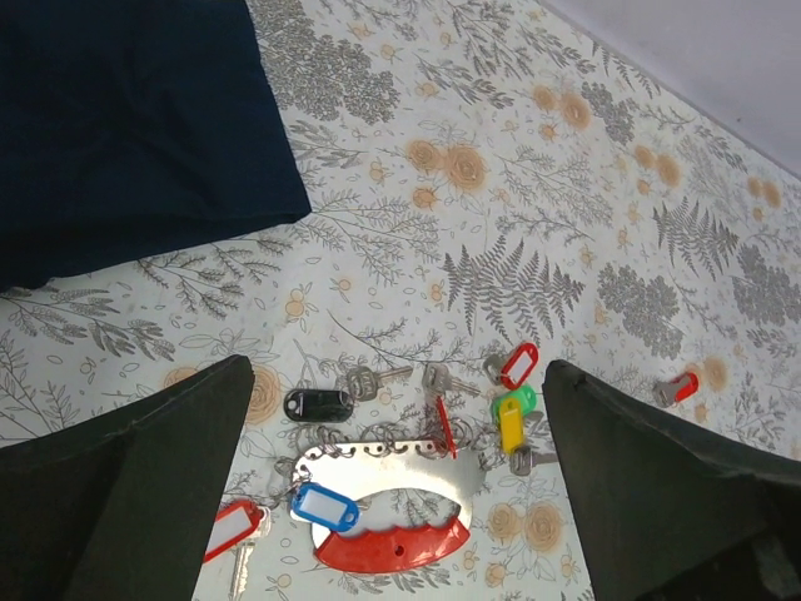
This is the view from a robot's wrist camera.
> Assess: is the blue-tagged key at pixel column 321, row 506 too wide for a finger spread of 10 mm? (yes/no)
Yes.
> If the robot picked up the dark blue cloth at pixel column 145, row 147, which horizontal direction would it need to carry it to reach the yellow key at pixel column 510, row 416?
Right.
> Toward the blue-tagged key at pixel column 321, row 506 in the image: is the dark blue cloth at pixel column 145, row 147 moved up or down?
Down.
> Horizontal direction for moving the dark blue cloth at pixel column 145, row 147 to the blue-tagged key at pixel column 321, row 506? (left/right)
Right.
